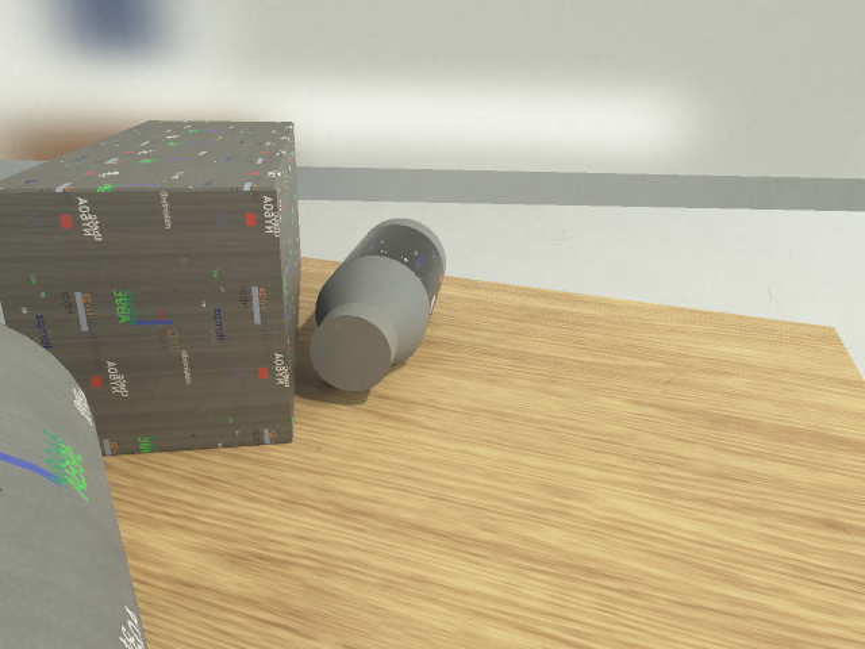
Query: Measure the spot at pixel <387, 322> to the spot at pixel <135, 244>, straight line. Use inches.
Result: 3.5 inches
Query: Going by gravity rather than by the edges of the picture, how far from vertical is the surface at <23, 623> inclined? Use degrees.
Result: 48°
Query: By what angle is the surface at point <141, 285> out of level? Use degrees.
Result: 90°
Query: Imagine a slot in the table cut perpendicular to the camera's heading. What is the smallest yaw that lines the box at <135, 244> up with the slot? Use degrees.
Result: 80°
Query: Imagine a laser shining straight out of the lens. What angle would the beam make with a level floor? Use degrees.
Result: 22°
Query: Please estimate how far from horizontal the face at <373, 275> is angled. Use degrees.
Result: 25°
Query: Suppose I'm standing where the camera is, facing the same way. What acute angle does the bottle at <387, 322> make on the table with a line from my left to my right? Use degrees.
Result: 83°
